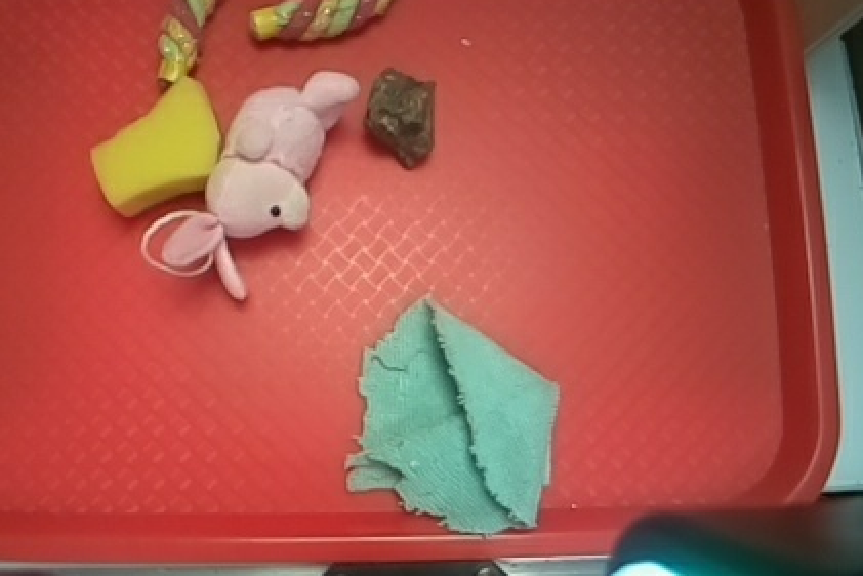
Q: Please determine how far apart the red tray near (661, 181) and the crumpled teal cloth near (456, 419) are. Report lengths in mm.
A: 147
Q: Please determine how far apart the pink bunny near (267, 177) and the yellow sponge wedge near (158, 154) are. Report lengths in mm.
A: 47
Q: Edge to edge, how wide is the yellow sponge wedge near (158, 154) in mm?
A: 36
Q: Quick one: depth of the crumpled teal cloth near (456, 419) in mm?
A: 281
